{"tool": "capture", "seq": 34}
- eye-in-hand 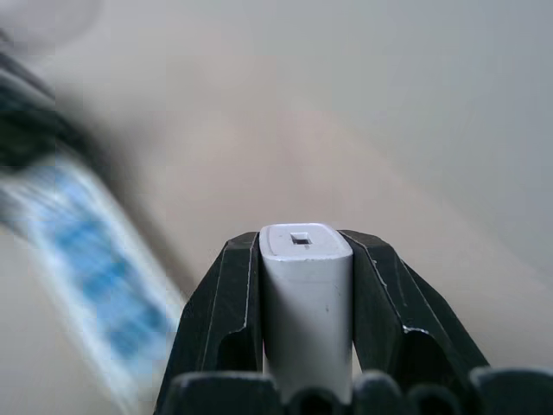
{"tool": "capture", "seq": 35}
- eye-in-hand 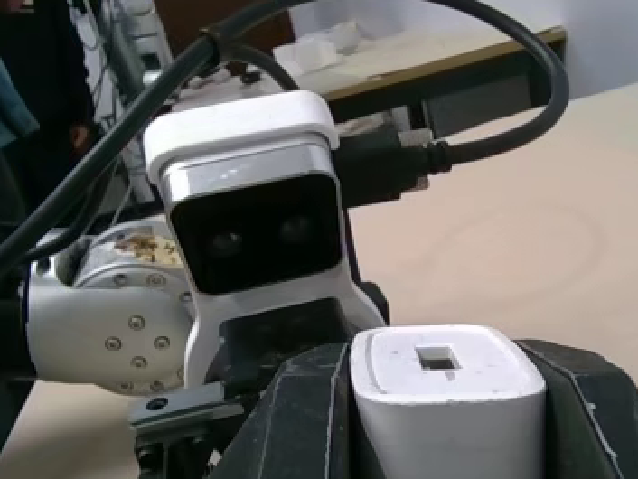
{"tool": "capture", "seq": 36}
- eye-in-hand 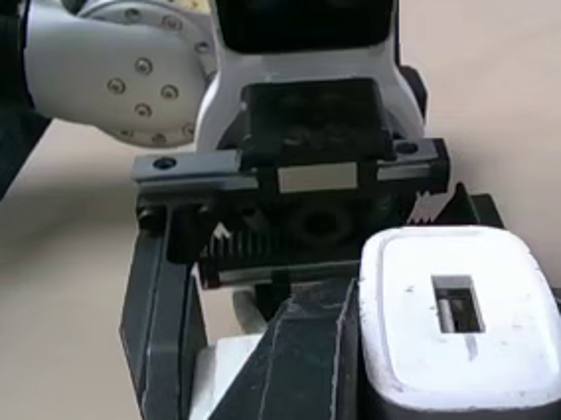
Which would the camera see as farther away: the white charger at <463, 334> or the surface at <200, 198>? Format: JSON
{"estimate": "surface at <200, 198>"}
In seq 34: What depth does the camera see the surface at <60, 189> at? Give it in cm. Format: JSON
{"estimate_cm": 25.8}
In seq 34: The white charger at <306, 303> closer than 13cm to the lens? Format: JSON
{"estimate": true}
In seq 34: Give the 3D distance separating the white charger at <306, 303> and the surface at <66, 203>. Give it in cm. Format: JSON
{"estimate_cm": 24.0}
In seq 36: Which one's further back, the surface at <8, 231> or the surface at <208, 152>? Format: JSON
{"estimate": "surface at <8, 231>"}
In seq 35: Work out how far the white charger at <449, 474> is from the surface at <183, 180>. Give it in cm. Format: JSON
{"estimate_cm": 11.2}
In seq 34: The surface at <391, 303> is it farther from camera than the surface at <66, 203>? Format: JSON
{"estimate": false}
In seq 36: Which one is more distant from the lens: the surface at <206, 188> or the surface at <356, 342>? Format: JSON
{"estimate": "surface at <206, 188>"}
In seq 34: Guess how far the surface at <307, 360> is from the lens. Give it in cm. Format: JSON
{"estimate_cm": 7.9}
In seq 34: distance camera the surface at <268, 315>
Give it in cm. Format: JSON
{"estimate_cm": 7.8}
